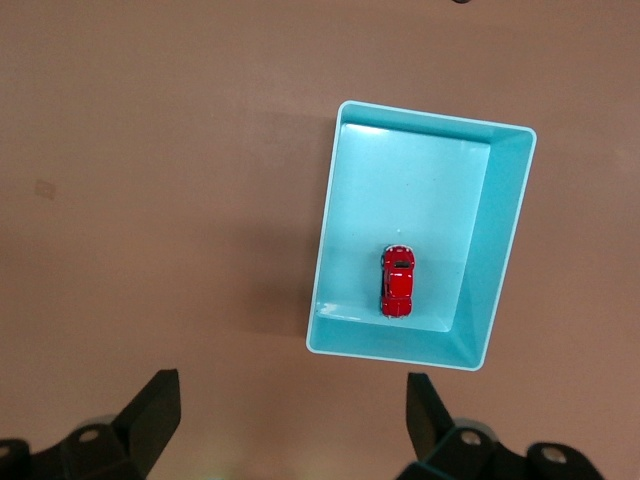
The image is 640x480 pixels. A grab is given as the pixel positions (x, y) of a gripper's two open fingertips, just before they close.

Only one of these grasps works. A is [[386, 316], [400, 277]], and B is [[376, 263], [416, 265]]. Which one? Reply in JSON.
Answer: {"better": "B", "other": "finger_hits_object"}

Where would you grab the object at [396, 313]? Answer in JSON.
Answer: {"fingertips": [[375, 278], [415, 280]]}

